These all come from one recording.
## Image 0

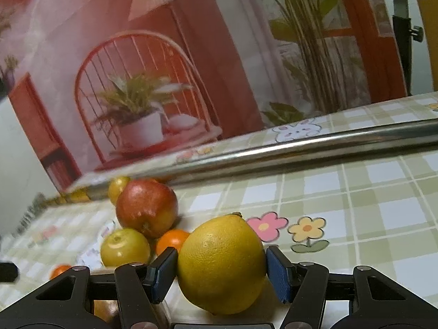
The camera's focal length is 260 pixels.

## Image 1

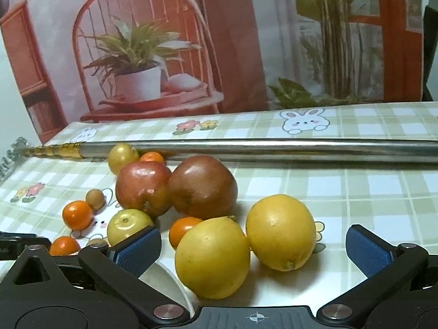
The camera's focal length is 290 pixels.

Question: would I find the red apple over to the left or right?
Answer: left

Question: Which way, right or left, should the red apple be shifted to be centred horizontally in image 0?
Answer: right

